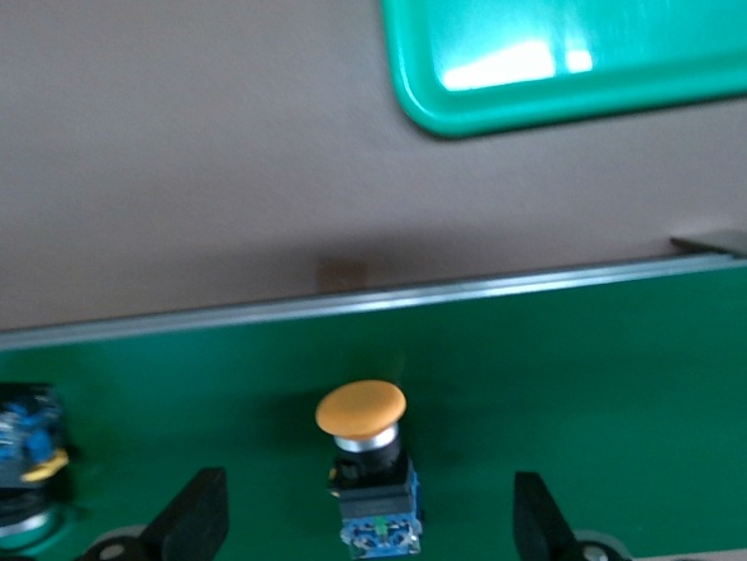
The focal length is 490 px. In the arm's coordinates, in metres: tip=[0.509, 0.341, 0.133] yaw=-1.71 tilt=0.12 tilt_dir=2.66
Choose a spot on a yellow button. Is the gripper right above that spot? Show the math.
Yellow button: at (366, 470)
Where the gripper would land: (384, 427)
Error right in the image ≈ -0.007 m
Error up in the image ≈ -0.020 m
Image right, in the arm's axes = (cos(yaw), sin(yaw)) = (cos(-1.71), sin(-1.71)) = (-0.139, -0.990)
Image up, in the arm's axes = (-sin(yaw), cos(yaw)) = (0.990, -0.139)
Move = error right · image right + error up · image up = -0.007 · (-0.139, -0.990) + (-0.020) · (0.990, -0.139) = (-0.019, 0.010) m
New position = tip + move = (0.509, 0.341) + (-0.019, 0.010) = (0.490, 0.351) m
Length of the move = √((-0.019)² + 0.010²) = 0.021 m
Lined up (within 0.02 m)? 0.021 ≥ 0.02, so no
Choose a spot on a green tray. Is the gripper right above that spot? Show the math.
Green tray: at (594, 76)
Where the gripper would land: (384, 427)
Error right in the image ≈ 0.105 m
Error up in the image ≈ 0.152 m
Image right, in the arm's axes = (cos(yaw), sin(yaw)) = (cos(-1.71), sin(-1.71)) = (-0.139, -0.990)
Image up, in the arm's axes = (-sin(yaw), cos(yaw)) = (0.990, -0.139)
Move = error right · image right + error up · image up = 0.105 · (-0.139, -0.990) + 0.152 · (0.990, -0.139) = (0.136, -0.125) m
New position = tip + move = (0.509, 0.341) + (0.136, -0.125) = (0.645, 0.216) m
Length of the move = √(0.136² + (-0.125)²) = 0.185 m
Lined up (within 0.02 m)? 0.185 ≥ 0.02, so no
